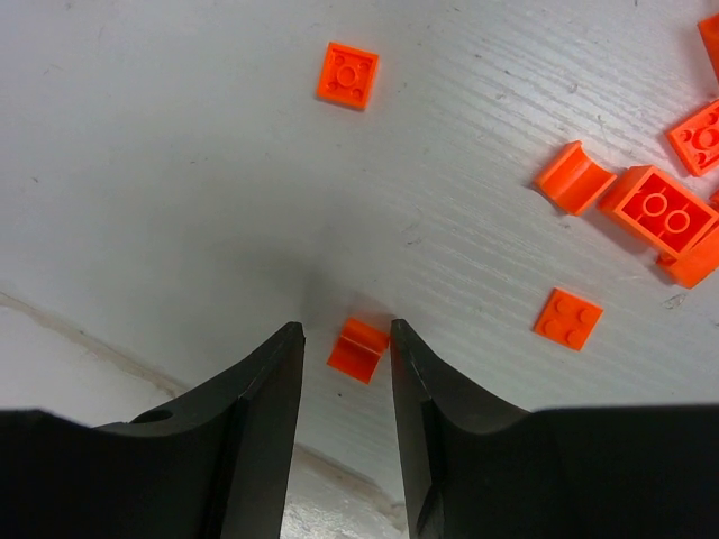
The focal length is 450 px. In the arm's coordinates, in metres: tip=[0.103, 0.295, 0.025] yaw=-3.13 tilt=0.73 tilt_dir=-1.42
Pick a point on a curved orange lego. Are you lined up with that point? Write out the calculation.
Curved orange lego: at (573, 180)
Where the gripper would land, going straight down: (348, 327)
Gap right in the picture ≈ 0.070 m
Gap up in the picture ≈ 0.048 m
Picture right, in the arm's axes = (cos(yaw), sin(yaw)) = (cos(-3.13), sin(-3.13)) = (-1.000, -0.012)
Picture up, in the arm's axes = (-sin(yaw), cos(yaw)) = (0.012, -1.000)
Move = gap right × picture right + gap up × picture up = 0.070 × (-1.000, -0.012) + 0.048 × (0.012, -1.000) = (-0.069, -0.049) m
Goal = tip + move = (0.103, 0.295) + (-0.069, -0.049) = (0.034, 0.246) m
Distance to move = √((-0.069)² + (-0.049)²) = 0.085 m
Lined up (within 0.02 m)? 0.085 ≥ 0.02, so no
